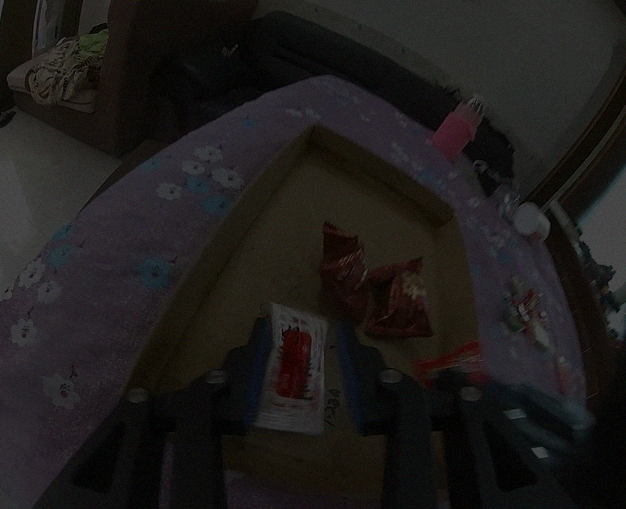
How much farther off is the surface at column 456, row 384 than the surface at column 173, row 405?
0.04 m

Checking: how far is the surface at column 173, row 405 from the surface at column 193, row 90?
1.21 m

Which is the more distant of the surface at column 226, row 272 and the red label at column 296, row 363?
the surface at column 226, row 272

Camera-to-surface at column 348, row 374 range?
0.09 m

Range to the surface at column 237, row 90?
1.13 m

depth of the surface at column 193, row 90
0.90 m

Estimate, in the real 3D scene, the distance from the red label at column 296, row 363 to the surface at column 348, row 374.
0.05 m

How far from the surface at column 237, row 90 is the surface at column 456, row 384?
1.43 m

